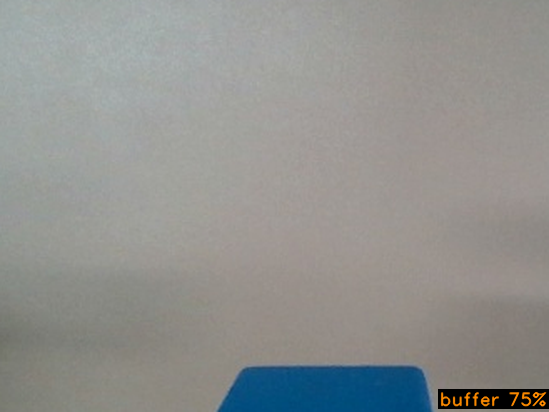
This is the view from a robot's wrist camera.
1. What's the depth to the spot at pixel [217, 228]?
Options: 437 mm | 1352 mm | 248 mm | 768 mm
437 mm
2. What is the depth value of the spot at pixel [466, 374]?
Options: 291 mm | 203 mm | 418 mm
418 mm
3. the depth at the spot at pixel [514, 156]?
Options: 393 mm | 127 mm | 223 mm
393 mm
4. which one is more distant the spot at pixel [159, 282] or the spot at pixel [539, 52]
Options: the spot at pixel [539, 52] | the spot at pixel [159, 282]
the spot at pixel [159, 282]
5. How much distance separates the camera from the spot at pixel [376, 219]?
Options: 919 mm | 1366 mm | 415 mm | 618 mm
415 mm
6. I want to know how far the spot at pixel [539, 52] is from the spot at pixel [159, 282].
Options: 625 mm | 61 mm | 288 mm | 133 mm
288 mm
